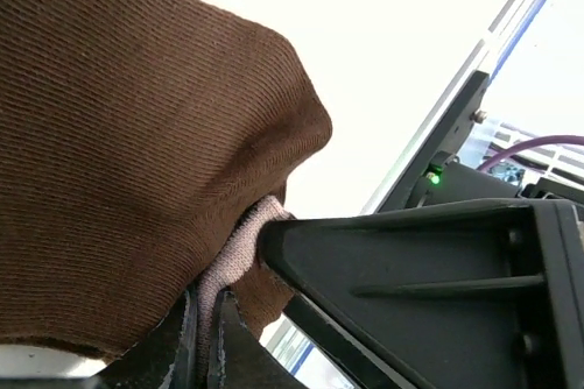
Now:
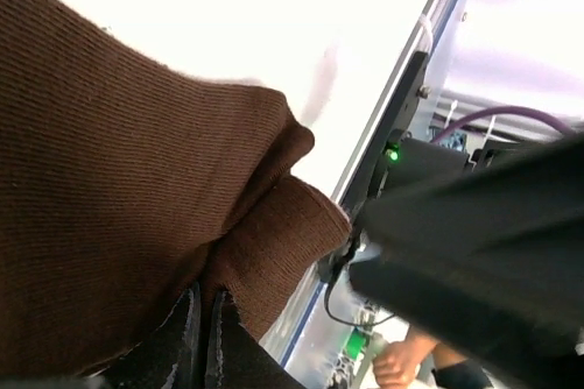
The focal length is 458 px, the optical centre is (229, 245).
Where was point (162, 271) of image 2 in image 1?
moved
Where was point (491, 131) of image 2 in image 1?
[552, 169]
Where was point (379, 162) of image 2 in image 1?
[418, 184]
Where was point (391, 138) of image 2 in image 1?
[434, 160]
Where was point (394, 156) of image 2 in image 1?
[436, 180]
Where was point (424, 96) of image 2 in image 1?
[479, 120]
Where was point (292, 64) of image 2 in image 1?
[319, 57]
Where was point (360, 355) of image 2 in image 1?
hidden
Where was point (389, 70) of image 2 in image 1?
[442, 86]
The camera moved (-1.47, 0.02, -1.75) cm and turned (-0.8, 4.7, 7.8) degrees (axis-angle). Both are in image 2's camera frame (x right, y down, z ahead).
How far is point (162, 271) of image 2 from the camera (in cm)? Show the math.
In image 1: it moved, so can't triangulate
Depth by eye ≈ 13.4 cm
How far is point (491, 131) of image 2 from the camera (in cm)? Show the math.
In image 1: (552, 169)
Lens distortion: small
Without the rotation = (552, 169) rotated by (0.8, -4.7, -7.8) degrees = (487, 128)
Parallax in x = 487 - 491 = -4 px, too small to triangulate
Depth by eye ≈ 66.8 cm
